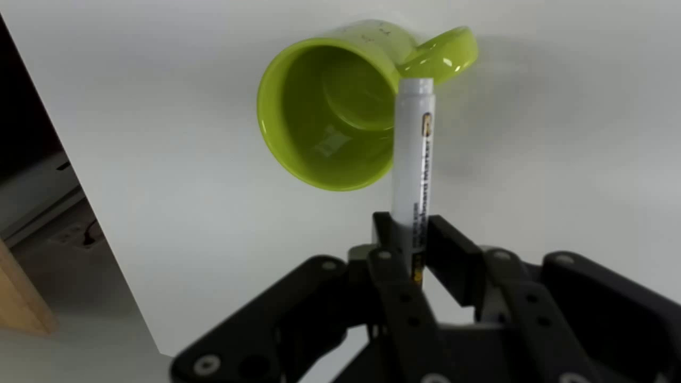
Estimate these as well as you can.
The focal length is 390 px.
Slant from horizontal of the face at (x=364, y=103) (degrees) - 3°
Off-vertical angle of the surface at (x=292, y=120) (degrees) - 1°
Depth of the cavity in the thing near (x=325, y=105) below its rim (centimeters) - 9.0 centimeters
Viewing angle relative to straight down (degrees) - 36°
